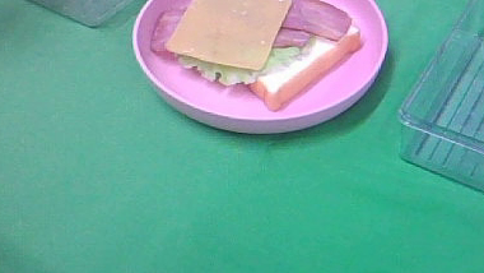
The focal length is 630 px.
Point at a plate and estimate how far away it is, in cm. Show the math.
Location: (215, 105)
Edge pixels: (134, 45), (386, 45)
Size in the image = 386 − 134 = 252 px
Actual size ≈ 19.7 cm
Depth = focal length × actual size ÷ size in the image = 630 × 19.7 ÷ 252 = 49.2 cm
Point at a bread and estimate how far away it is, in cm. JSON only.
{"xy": [278, 86], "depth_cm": 48.1}
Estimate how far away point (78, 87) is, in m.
0.503
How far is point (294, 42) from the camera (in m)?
0.504
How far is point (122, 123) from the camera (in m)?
0.480
